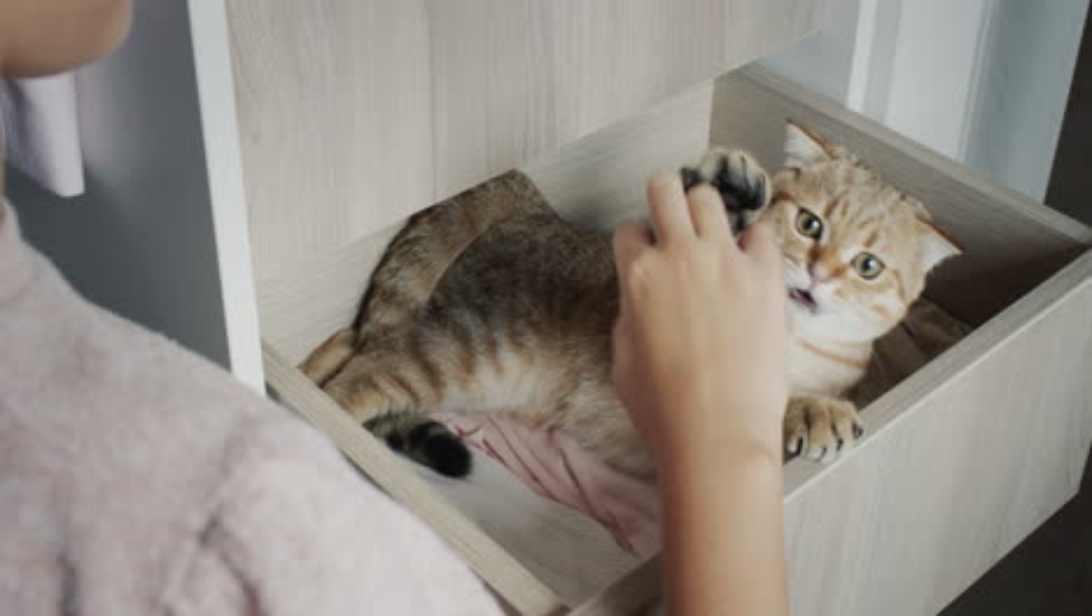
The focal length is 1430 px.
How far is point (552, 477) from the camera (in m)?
0.987
